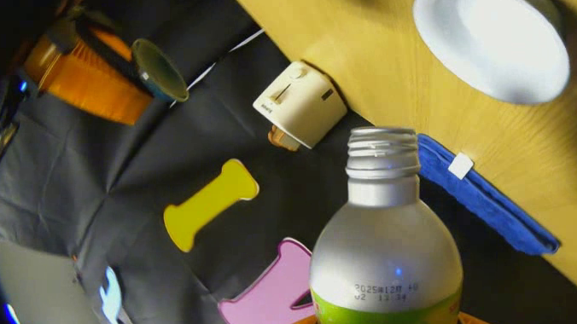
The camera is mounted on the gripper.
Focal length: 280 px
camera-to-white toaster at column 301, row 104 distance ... 560 mm
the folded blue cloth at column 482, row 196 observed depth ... 355 mm
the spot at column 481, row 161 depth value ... 317 mm
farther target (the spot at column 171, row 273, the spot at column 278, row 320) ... the spot at column 171, row 273
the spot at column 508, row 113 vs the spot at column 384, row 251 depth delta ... 108 mm
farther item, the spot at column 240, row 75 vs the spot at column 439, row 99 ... the spot at column 240, row 75
